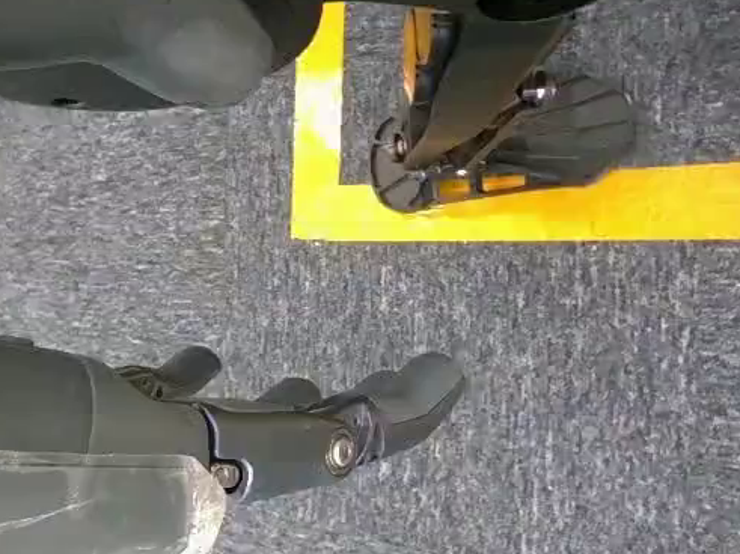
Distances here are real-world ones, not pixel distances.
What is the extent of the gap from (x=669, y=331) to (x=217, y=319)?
489mm

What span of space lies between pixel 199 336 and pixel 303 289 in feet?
0.552

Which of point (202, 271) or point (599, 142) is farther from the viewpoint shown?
point (202, 271)

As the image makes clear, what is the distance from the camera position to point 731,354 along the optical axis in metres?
0.555

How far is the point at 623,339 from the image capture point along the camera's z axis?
1.937 ft

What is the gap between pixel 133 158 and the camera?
874 mm

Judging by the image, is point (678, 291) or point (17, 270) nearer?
point (678, 291)

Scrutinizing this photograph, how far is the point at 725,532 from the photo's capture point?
55.8 cm

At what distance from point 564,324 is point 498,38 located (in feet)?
1.185

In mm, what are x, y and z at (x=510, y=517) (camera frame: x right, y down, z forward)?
(128, 225, 631)

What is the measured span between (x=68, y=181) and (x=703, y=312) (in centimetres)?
83.0

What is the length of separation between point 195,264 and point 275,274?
128 millimetres

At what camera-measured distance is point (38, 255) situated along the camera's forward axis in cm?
96.3

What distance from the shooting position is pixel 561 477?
0.612m

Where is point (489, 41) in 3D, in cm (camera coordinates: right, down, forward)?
(5.4, -10.9, 31.0)

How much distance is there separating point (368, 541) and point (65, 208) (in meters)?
0.644

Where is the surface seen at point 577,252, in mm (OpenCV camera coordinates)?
(181, -22, 607)

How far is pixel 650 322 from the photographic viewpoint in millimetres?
581

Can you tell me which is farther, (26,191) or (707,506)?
(26,191)

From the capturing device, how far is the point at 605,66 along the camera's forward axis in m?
0.598

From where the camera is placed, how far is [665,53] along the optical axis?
579mm
